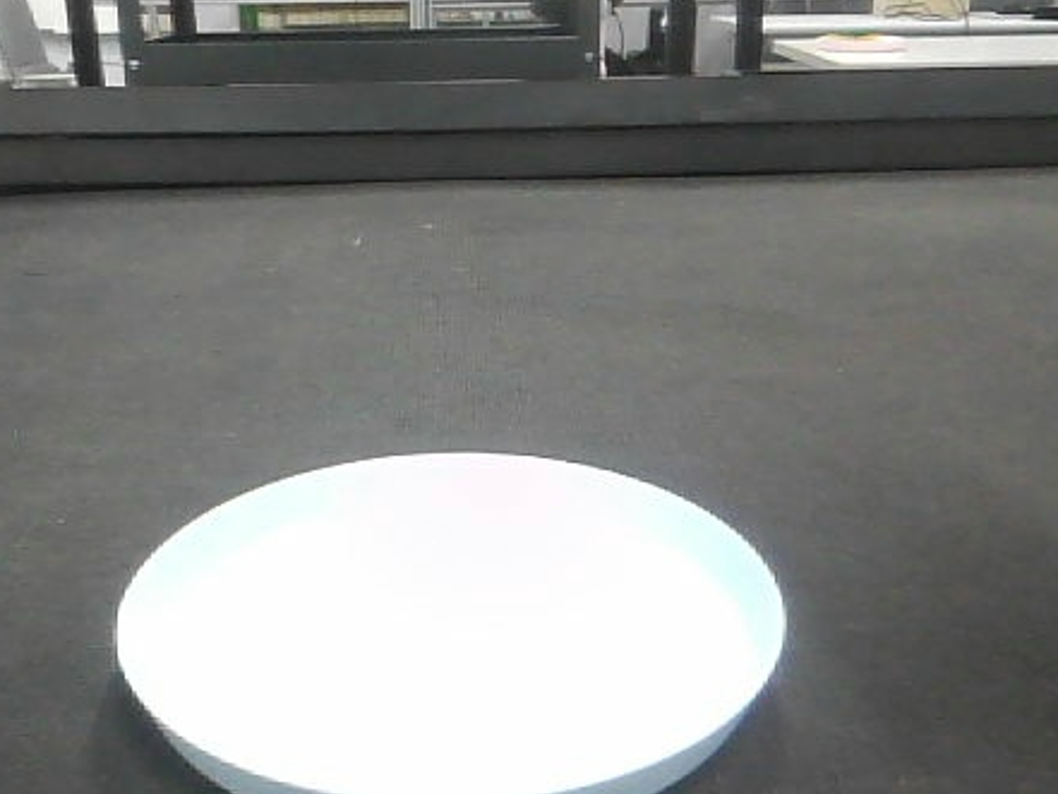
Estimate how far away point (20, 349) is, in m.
0.619
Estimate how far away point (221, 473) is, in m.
0.464
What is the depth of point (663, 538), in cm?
38.3
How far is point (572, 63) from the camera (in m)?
1.732
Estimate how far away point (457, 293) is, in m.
0.687
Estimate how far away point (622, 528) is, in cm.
39.5
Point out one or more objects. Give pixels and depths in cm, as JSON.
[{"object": "black metal frame rack", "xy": [188, 56], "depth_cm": 175.5}]
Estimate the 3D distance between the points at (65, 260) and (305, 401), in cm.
35.2
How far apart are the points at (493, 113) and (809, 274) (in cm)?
37.7
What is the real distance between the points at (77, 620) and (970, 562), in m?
0.290
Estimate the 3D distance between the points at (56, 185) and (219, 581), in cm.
76.8
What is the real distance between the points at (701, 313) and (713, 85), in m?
0.405
